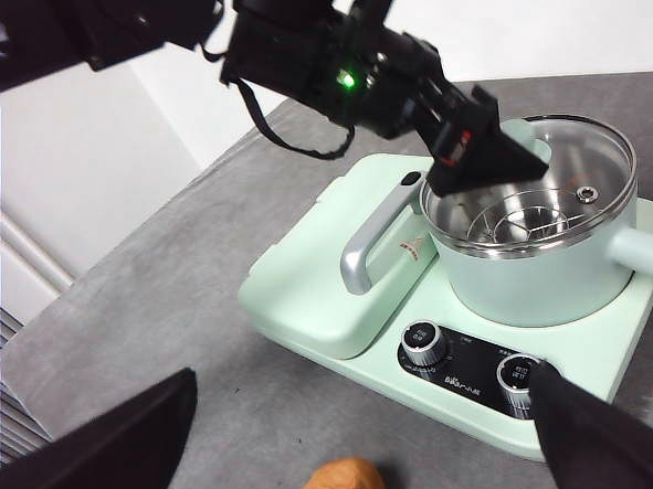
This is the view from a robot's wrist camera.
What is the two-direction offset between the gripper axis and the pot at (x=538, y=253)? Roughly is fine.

Shift 118 millimeters right and 43 millimeters down.

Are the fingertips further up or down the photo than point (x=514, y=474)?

The fingertips are further up in the photo.

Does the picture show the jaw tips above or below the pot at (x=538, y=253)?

In the picture, the jaw tips are below the pot at (x=538, y=253).

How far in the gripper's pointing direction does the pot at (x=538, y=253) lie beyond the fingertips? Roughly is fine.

Looks like 212 millimeters.

